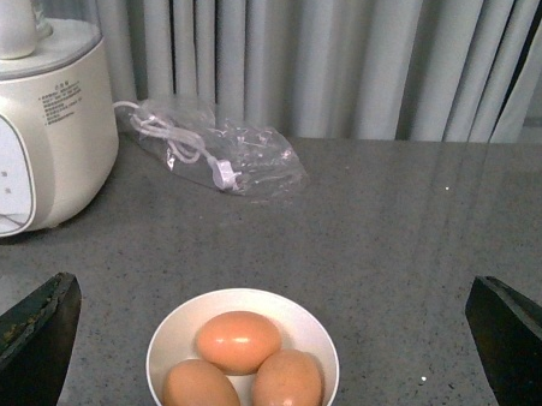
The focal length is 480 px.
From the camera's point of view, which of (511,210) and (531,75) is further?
(531,75)

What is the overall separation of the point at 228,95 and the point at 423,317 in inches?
15.17

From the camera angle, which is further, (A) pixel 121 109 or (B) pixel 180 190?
(A) pixel 121 109

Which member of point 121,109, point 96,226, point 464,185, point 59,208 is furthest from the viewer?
point 121,109

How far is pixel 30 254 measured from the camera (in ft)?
1.410

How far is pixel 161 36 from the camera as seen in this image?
59.3 centimetres

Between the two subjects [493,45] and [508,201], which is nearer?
[508,201]

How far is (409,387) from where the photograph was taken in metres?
0.347

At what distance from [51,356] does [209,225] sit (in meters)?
0.405

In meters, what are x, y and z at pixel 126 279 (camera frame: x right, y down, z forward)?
(-0.127, 0.067, 0.413)

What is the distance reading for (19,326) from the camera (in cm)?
7.7

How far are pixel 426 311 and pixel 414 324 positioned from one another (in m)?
0.020

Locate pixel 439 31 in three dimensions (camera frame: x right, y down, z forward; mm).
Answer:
(217, -223, 632)

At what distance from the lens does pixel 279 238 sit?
0.480 m

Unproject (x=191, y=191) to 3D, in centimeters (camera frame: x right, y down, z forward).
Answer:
(-9.1, -1.3, 54.2)

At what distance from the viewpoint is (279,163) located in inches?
21.75

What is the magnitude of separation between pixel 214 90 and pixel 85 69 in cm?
25.2

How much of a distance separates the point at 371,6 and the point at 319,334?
1.510 ft

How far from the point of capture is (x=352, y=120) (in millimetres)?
713

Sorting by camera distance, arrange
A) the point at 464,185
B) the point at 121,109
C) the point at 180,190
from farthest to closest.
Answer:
the point at 121,109 → the point at 464,185 → the point at 180,190

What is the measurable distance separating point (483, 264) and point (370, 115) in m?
0.294

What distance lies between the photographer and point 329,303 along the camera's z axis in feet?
1.346

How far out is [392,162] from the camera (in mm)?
633
